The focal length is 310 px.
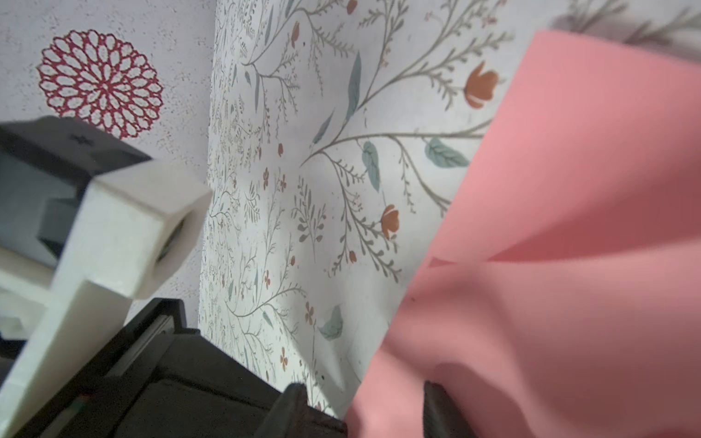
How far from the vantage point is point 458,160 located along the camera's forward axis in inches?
3.64

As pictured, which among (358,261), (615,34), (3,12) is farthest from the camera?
(3,12)

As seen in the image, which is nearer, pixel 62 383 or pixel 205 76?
pixel 62 383

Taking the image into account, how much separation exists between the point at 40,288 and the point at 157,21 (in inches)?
26.98

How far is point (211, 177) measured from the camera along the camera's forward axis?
0.546 m

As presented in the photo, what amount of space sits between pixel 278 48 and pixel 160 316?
0.200 meters

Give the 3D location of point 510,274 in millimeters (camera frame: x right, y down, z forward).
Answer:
(40, 13, 75)

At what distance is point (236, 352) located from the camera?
337mm

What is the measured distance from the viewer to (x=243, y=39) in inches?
14.34

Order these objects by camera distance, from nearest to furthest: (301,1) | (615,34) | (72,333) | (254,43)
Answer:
1. (615,34)
2. (72,333)
3. (301,1)
4. (254,43)

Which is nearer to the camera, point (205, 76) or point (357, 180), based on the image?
point (357, 180)

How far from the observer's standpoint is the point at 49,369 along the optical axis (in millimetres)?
93

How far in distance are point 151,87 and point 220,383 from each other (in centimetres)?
64.9

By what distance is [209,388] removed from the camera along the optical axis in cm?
12.1

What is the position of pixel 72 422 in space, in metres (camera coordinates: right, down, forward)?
(-0.086, 0.059, 0.100)

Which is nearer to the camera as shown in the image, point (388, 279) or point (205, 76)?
point (388, 279)

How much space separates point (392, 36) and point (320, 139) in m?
0.068

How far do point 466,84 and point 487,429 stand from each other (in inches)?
3.53

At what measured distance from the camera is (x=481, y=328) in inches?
3.18

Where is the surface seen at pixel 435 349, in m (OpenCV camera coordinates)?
(0.027, 0.038, 0.094)

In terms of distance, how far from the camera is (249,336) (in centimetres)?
29.3

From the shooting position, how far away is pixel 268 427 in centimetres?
7.4

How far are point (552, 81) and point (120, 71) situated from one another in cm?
72.0
